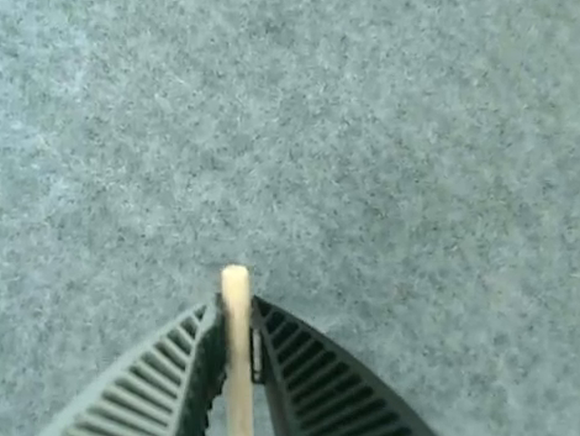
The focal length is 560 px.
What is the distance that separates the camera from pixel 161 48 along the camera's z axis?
0.205m

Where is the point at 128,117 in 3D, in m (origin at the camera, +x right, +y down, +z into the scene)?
(-0.056, -0.034, 0.195)

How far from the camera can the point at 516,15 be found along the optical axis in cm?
25.4

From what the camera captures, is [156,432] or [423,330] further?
[423,330]

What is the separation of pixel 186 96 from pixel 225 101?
1.4cm

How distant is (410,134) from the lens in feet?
0.729

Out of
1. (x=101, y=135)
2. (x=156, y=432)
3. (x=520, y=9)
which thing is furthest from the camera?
(x=520, y=9)

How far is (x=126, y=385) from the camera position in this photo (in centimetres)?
9.7

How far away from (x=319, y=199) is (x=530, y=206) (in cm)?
9.1

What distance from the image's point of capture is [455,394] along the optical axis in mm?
199

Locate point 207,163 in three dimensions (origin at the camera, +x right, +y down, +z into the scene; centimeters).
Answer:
(-2.9, -1.9, 19.8)

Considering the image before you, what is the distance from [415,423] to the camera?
87 millimetres

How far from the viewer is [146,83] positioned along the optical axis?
0.200m

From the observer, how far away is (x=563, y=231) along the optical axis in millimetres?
230

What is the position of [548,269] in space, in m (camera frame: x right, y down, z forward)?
(0.104, 0.021, 0.223)

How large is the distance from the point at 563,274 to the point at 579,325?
21 mm

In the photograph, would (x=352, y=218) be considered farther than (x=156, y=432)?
Yes

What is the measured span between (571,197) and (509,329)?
2.62 inches

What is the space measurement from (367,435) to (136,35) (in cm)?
16.8

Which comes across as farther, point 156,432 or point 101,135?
point 101,135

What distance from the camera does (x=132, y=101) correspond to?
0.197 metres

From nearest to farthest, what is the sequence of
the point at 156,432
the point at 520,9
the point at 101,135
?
the point at 156,432 < the point at 101,135 < the point at 520,9

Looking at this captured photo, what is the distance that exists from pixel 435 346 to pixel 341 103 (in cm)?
9.8
